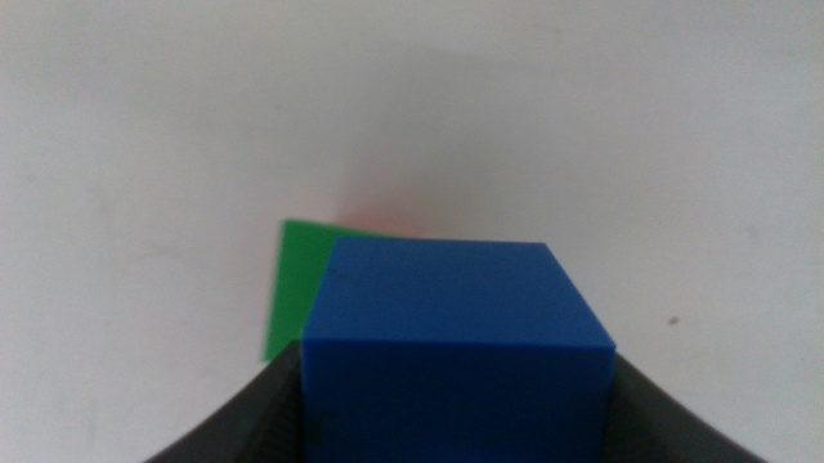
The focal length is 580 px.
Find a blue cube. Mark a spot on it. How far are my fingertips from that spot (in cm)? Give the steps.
Where the fingertips would meet: pixel (439, 391), depth: about 11.9 cm
Blue cube: pixel (458, 346), depth: about 9.7 cm
Ahead = object depth - fingertip depth = 9.7 - 11.9 = -2.2 cm
Right of the fingertips: about 0.2 cm
Down from the fingertips: about -1.3 cm
Total distance = sqrt(ahead^2 + right^2 + down^2) = sqrt((-2.2)^2 + 0.2^2 + (-1.3)^2) = 2.6 cm
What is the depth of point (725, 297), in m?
0.29
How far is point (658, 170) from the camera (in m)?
0.29
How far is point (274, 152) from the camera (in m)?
0.29
